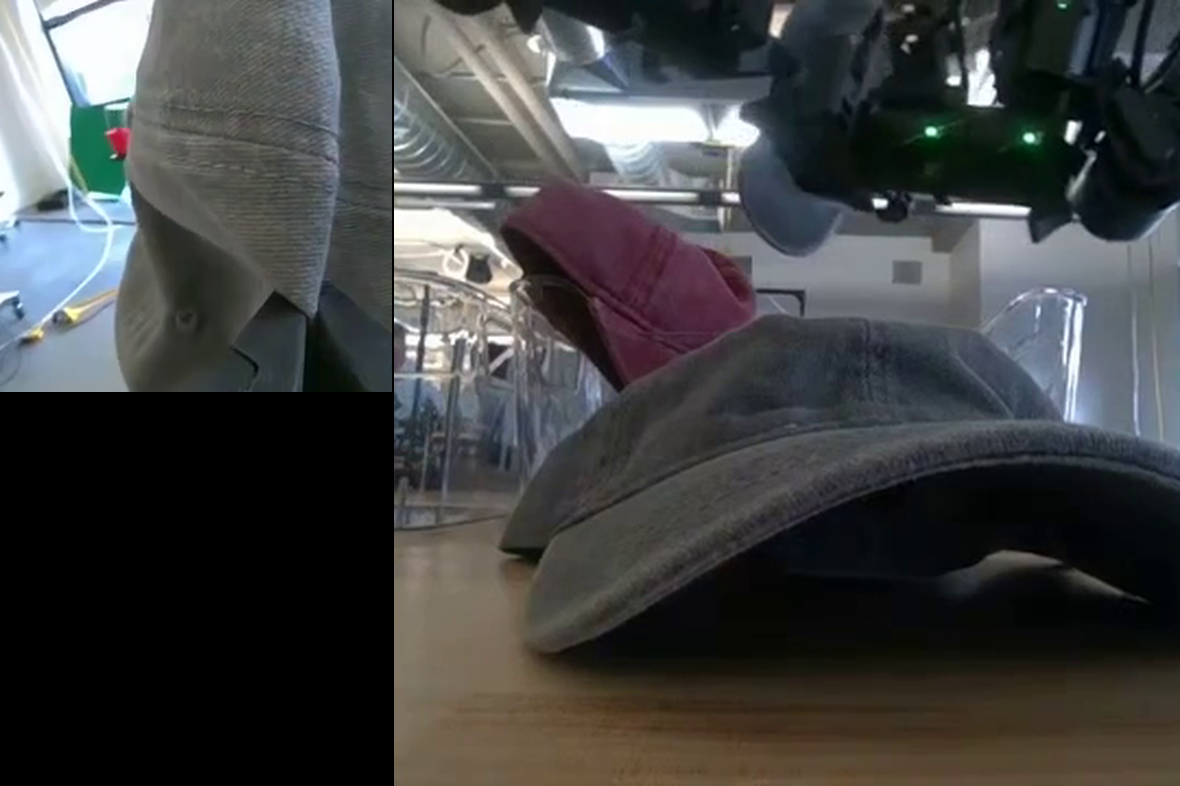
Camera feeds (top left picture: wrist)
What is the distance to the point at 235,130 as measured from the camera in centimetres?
10.2

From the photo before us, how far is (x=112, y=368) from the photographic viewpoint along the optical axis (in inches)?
93.37

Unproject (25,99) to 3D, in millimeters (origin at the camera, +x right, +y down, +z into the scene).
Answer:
(-1490, -846, 4871)

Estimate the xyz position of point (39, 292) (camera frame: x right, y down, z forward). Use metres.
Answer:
(-0.986, 0.621, 3.464)

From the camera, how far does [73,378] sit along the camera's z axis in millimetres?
2400

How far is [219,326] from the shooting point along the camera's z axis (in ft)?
0.37

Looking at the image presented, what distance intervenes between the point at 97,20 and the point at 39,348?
9.177 feet

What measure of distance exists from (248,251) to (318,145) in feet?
0.08

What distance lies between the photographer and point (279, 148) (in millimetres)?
99

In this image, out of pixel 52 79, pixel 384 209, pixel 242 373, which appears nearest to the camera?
pixel 242 373

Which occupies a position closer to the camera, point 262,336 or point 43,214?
point 262,336

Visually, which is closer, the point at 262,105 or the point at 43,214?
the point at 262,105

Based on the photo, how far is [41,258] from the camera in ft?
13.41

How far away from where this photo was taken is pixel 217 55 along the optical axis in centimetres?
10.5

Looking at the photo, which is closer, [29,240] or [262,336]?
[262,336]

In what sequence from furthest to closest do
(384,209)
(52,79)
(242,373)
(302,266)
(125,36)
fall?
(52,79) > (125,36) > (384,209) > (302,266) > (242,373)

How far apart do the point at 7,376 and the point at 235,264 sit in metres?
2.77

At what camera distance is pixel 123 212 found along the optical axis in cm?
441.3

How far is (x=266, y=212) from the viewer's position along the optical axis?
0.323 ft

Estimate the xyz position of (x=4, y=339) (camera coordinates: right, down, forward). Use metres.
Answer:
(-1.036, 0.786, 2.960)

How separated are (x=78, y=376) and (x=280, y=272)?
2.50 meters

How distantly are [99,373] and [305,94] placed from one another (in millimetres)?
2442

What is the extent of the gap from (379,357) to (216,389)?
0.02m
